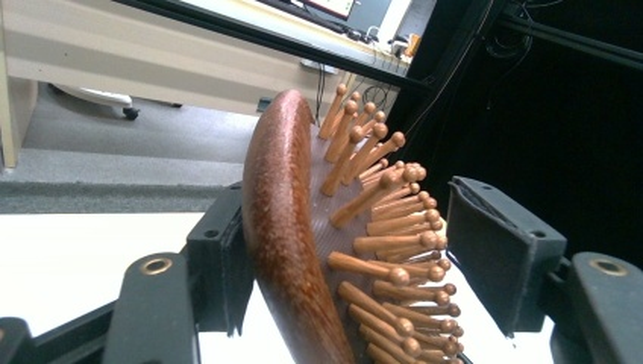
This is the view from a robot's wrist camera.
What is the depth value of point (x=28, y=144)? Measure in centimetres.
118.4 centimeters
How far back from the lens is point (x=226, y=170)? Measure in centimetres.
154.4 centimeters
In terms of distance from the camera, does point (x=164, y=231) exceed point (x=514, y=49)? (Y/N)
N
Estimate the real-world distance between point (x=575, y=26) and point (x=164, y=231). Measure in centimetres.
136.2 centimeters
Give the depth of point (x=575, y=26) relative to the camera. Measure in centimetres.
107.0 centimeters
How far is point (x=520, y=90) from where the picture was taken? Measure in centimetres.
123.0 centimeters
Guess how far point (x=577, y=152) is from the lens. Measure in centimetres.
107.9 centimeters
